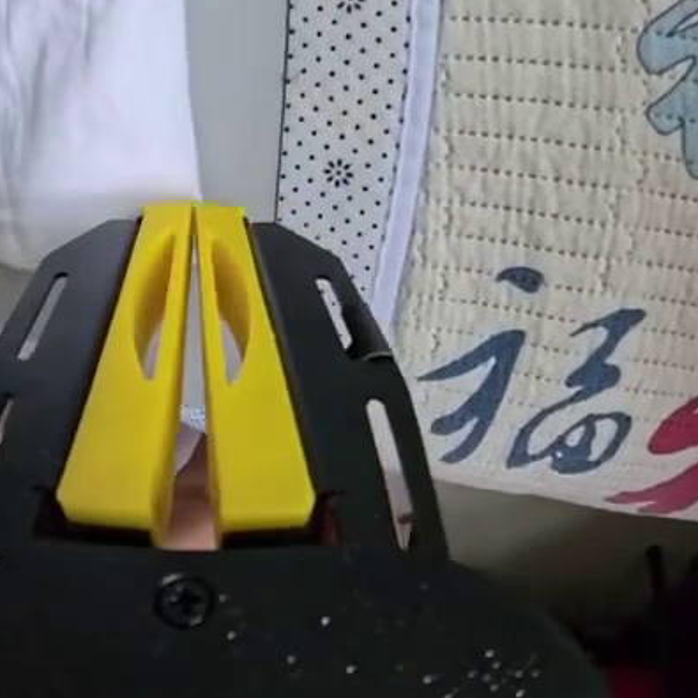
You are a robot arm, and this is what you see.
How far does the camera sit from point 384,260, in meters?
0.237

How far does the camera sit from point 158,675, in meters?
0.045

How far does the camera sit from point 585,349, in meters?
0.249

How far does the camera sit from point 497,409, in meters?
0.275

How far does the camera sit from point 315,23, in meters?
0.180

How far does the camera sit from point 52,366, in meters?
0.070

